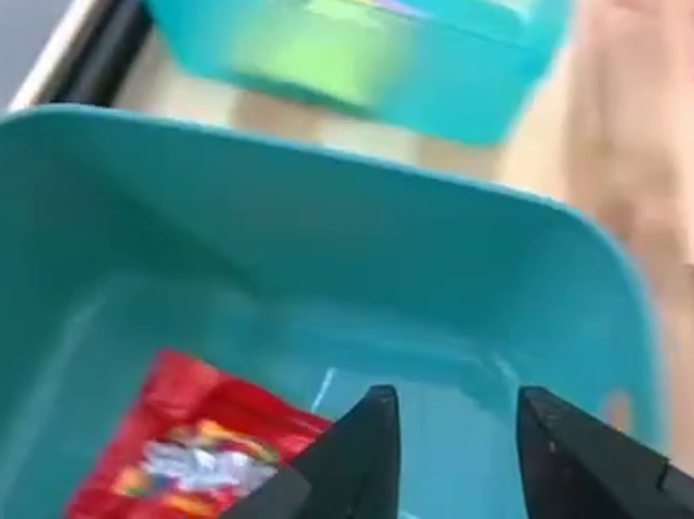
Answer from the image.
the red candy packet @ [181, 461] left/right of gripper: left
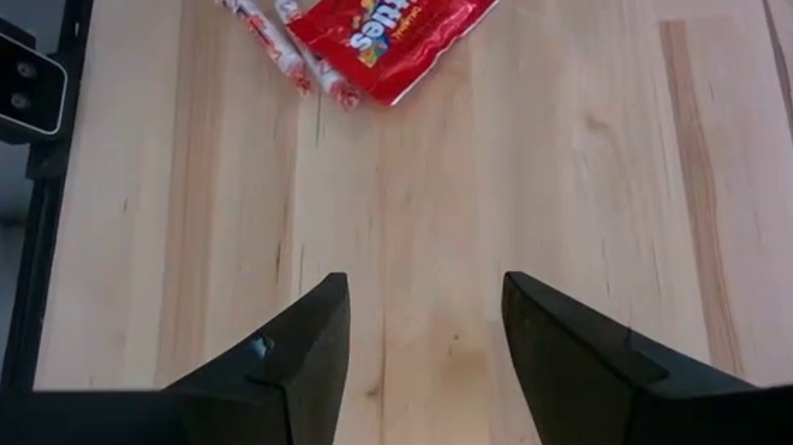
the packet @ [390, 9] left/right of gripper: left
